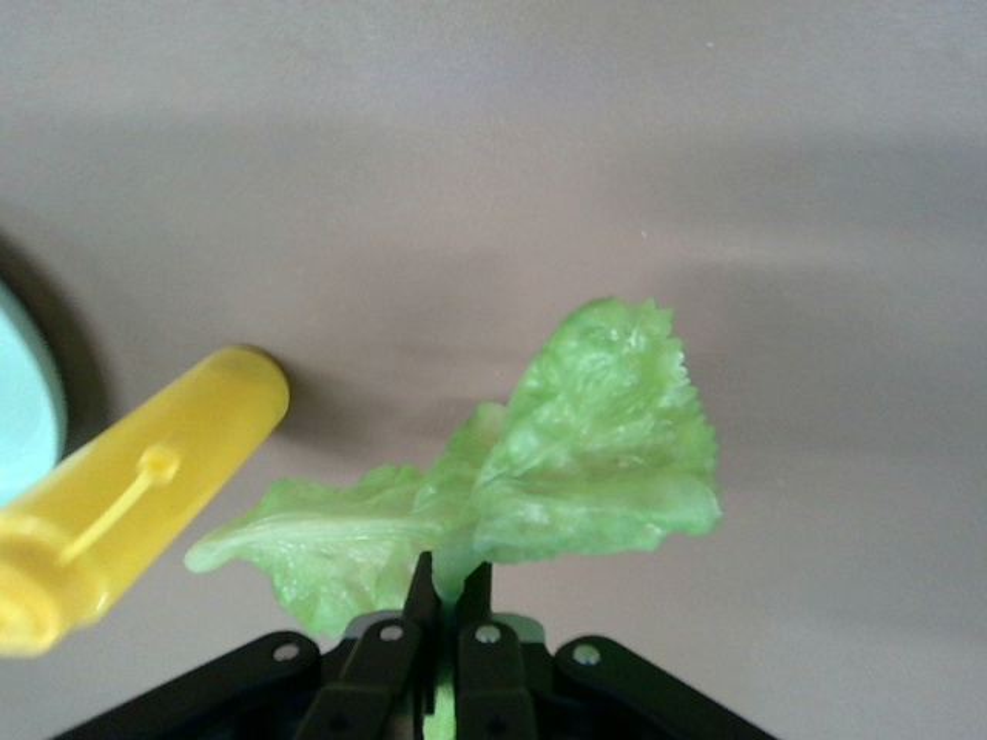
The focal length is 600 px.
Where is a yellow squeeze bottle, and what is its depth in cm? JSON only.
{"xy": [80, 532], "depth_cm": 18.5}
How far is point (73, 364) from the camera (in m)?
0.32
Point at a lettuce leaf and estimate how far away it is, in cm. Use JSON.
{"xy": [594, 461], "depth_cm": 14.7}
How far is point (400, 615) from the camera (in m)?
0.13
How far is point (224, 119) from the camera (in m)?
0.25
